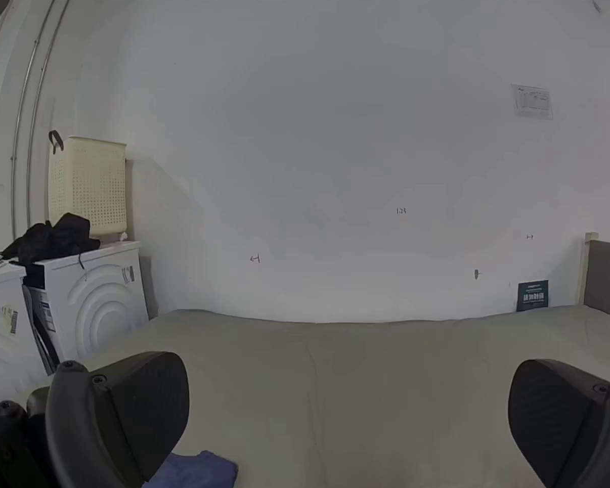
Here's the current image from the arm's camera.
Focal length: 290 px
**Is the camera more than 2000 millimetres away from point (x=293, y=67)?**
No

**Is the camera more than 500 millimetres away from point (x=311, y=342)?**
Yes

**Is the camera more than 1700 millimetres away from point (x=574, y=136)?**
No

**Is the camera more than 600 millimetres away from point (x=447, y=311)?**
Yes

